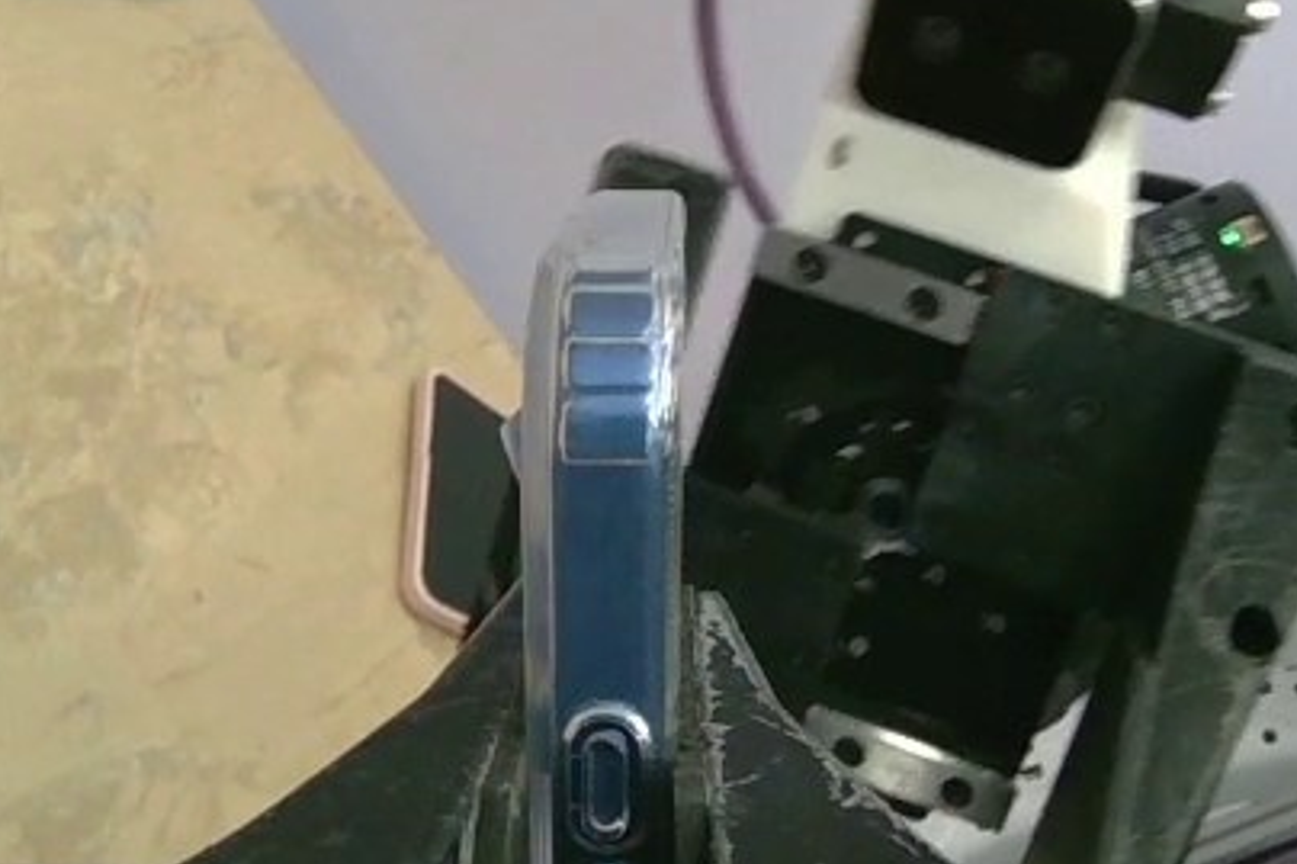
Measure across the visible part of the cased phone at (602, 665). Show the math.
Actual size ≈ 1.0 cm
Edges: (528, 665), (679, 667)
Apparent size = √((679 - 528)² + (667 - 665)²) = 151 px
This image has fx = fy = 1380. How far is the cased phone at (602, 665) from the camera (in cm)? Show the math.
Distance = focal length × actual size / apparent size = 1380 × 1.0 / 151 = 9.1 cm
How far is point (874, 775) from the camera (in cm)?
24.0
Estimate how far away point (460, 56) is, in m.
0.80
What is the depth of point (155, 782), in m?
0.47
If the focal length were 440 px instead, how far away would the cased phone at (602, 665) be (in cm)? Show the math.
Distance = focal length × actual size / apparent size = 440 × 1.0 / 151 = 2.9 cm
